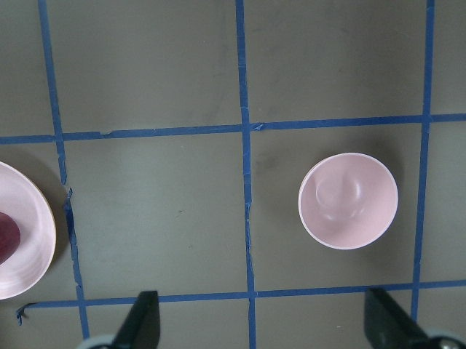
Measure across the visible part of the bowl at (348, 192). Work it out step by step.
True size ≈ 11.8 cm
Edge pixels: (348, 153), (348, 249)
Size in the image = 249 - 153 = 96 px
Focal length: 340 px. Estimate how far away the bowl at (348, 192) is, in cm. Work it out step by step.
Distance from the camera = focal length × true size / size in the image = 340 × 11.8 / 96 = 41.8 cm
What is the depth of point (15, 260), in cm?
46.2
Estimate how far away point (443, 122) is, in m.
0.441
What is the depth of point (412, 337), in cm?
11.0
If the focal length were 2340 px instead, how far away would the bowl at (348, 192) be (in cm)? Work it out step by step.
Distance from the camera = focal length × true size / size in the image = 2340 × 11.8 / 96 = 287.6 cm
